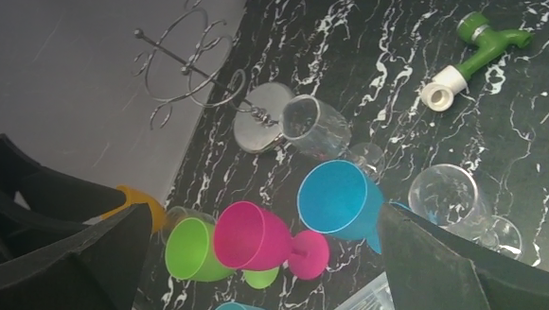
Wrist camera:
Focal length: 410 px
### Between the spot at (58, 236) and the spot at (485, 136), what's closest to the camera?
The spot at (58, 236).

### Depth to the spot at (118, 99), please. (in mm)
831 millimetres.

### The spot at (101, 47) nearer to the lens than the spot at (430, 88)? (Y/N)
N.

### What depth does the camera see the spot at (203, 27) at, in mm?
943 millimetres.

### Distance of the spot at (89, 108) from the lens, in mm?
792 millimetres.

